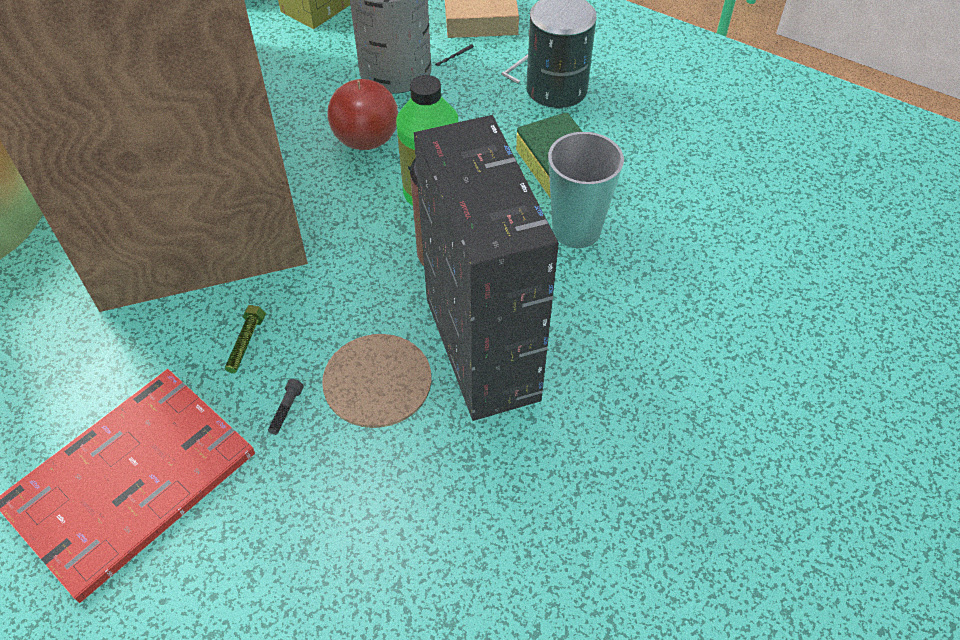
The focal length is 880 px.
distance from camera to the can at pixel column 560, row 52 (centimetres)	98
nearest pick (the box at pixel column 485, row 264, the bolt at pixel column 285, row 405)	box
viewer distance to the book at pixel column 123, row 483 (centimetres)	74
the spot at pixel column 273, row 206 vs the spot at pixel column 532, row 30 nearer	spot at pixel column 273, row 206
